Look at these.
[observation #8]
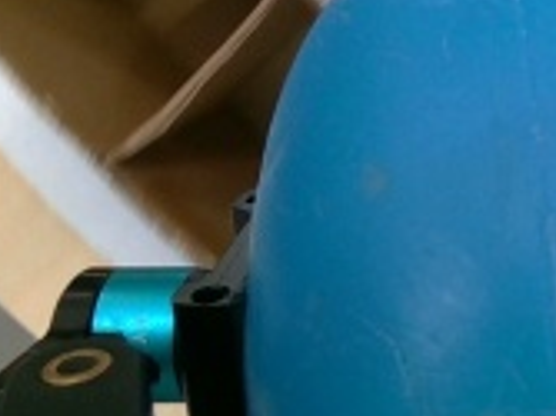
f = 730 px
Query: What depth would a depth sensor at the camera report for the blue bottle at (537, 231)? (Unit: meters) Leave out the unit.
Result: 0.064
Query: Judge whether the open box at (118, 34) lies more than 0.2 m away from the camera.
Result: yes
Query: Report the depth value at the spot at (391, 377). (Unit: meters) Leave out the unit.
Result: 0.064
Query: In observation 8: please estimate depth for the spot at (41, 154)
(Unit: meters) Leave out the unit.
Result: 0.480
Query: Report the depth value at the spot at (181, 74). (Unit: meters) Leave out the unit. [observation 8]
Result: 0.414
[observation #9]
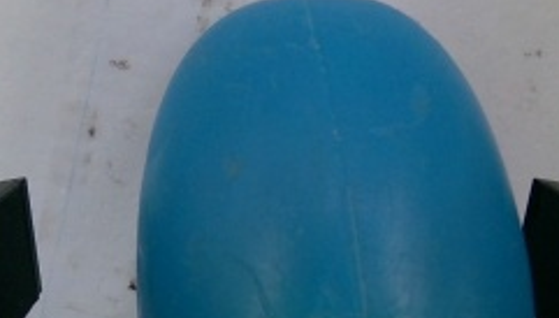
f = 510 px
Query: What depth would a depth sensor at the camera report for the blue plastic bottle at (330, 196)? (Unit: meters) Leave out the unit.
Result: 0.054
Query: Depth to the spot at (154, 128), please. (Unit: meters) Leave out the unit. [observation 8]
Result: 0.268
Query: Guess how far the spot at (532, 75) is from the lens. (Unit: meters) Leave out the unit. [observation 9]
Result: 0.228
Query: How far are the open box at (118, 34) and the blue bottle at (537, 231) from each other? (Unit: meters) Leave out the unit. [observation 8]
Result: 0.343
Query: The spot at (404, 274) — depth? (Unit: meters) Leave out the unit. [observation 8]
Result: 0.067
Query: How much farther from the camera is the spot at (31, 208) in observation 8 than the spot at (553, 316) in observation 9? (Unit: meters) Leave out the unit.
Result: 0.401
